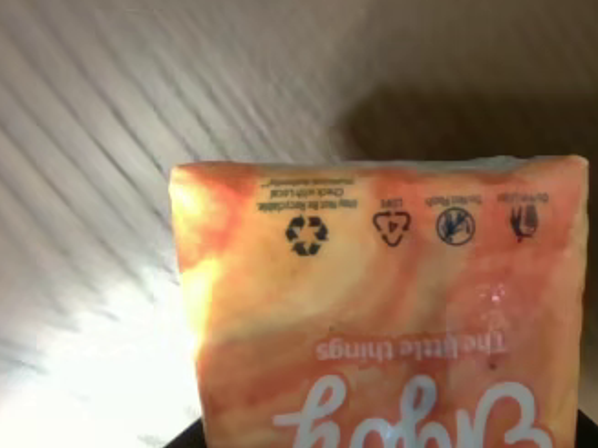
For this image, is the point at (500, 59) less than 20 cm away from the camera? yes
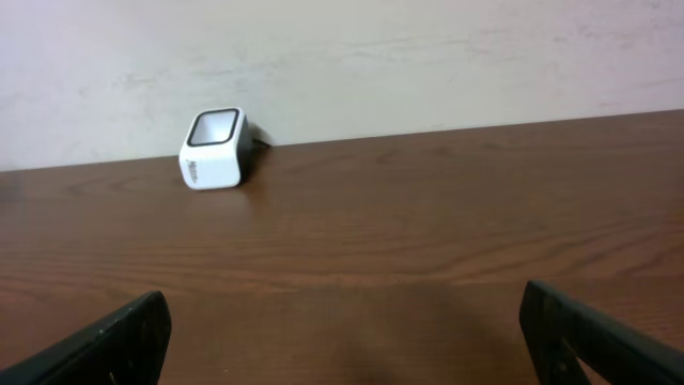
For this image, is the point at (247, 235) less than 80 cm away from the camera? yes
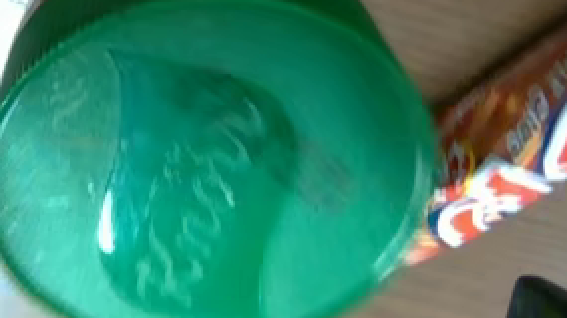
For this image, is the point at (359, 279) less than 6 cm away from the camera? no
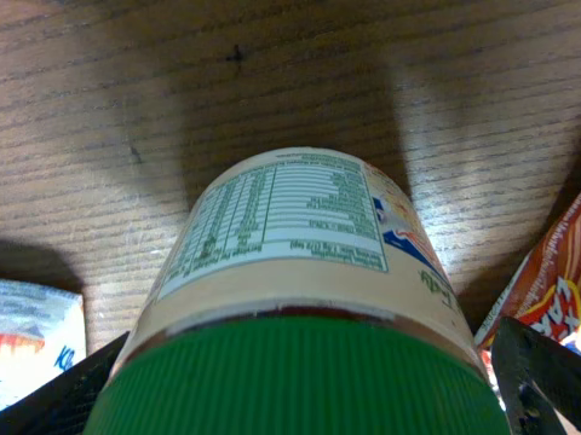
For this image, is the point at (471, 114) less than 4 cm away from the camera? no
